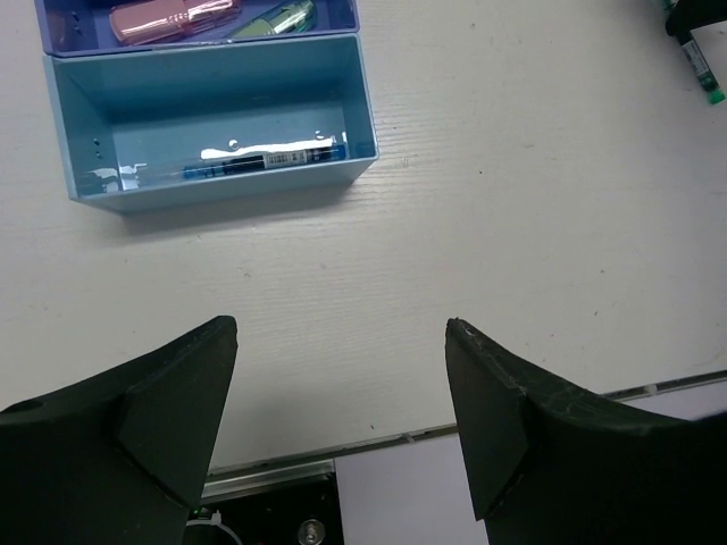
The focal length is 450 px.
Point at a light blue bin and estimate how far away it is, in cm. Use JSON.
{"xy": [144, 116], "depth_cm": 29.8}
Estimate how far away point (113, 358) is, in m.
0.301
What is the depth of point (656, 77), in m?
0.374
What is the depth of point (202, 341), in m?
0.120
